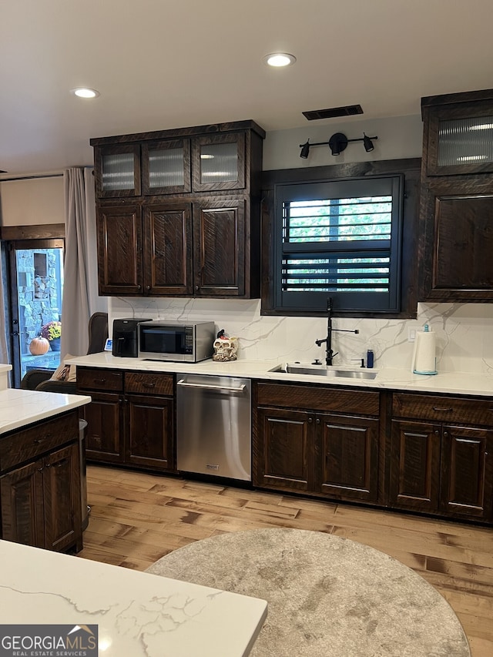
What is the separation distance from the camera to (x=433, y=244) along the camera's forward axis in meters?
3.37

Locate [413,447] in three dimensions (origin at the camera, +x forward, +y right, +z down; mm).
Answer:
(3311, 1089, 775)

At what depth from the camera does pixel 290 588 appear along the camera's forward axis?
77.2 inches

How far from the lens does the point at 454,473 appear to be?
10.6ft

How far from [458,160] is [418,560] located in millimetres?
2456

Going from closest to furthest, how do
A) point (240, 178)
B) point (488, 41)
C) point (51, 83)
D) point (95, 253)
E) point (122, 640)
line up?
1. point (122, 640)
2. point (488, 41)
3. point (51, 83)
4. point (240, 178)
5. point (95, 253)

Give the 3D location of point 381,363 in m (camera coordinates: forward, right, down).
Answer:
(3.88, 1.03, 0.27)

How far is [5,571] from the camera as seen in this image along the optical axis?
105cm

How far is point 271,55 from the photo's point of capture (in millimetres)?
2672

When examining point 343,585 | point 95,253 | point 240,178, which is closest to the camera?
point 343,585

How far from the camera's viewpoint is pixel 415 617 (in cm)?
180

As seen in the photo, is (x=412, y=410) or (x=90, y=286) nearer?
(x=412, y=410)

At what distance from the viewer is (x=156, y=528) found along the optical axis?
3213mm

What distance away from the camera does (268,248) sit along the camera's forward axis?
4125 mm

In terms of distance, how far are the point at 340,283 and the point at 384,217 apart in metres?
0.58

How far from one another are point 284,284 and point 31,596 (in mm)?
3342

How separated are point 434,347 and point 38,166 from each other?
438 cm

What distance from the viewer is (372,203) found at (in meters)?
3.78

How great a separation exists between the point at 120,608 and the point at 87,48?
2641 mm

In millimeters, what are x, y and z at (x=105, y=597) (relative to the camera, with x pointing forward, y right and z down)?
(959, -266, 509)

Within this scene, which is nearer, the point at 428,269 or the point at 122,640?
the point at 122,640

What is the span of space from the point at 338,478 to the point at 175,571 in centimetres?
163

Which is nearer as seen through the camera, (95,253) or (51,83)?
(51,83)
